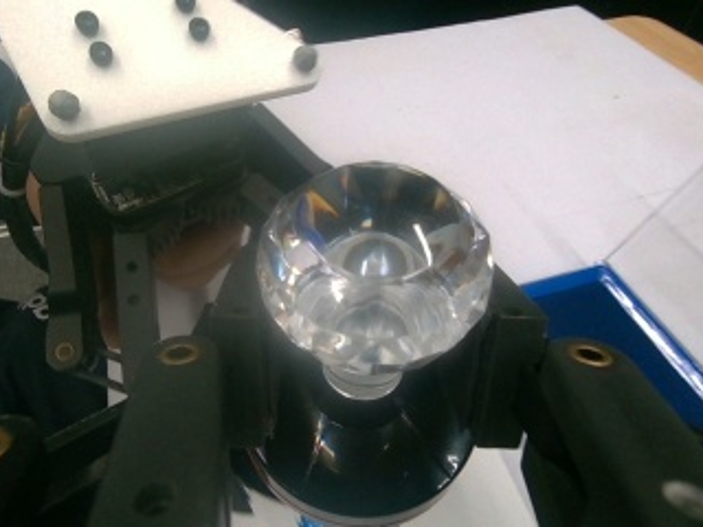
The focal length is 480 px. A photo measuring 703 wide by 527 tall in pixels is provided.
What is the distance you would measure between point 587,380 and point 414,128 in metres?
0.33

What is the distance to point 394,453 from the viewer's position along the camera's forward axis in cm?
8.7

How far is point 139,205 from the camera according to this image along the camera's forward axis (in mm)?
137

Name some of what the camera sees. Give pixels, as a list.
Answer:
- faceted clear knob (376, 258)

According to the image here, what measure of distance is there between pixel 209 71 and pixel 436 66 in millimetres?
380

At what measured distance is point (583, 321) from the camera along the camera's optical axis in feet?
0.81

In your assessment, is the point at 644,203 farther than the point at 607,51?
No

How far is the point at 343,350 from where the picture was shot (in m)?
0.07

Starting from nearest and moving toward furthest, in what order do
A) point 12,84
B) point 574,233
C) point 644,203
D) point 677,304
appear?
point 12,84
point 677,304
point 574,233
point 644,203

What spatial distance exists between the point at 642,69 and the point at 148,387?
522mm

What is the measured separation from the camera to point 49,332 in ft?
0.42

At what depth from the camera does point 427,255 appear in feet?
0.25

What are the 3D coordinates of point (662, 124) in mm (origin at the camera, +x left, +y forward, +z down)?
(-244, 391, -110)

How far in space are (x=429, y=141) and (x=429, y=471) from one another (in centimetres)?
31.0

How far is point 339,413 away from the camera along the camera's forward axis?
0.09m

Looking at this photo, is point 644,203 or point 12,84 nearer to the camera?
point 12,84

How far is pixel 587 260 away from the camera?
0.965 ft

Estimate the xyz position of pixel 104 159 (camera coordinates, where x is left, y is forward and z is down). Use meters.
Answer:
(0.070, 0.129, -0.029)
